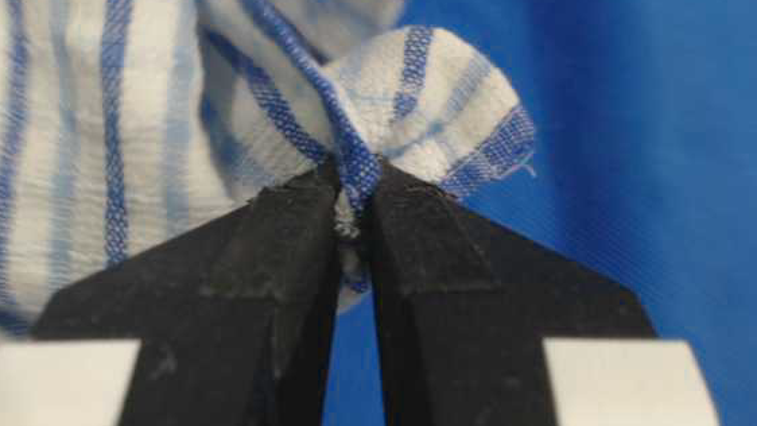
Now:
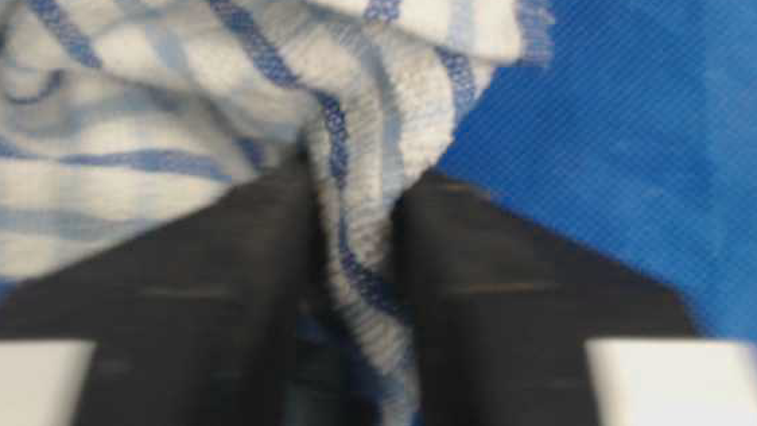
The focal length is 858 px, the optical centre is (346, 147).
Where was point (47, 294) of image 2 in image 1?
on the gripper
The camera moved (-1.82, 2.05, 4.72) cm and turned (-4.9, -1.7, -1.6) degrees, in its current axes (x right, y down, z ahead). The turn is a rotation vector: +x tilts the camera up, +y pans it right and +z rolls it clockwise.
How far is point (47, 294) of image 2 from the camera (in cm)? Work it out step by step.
In image 1: it moves with the camera, so can't triangulate
Depth ≈ 9.9 cm
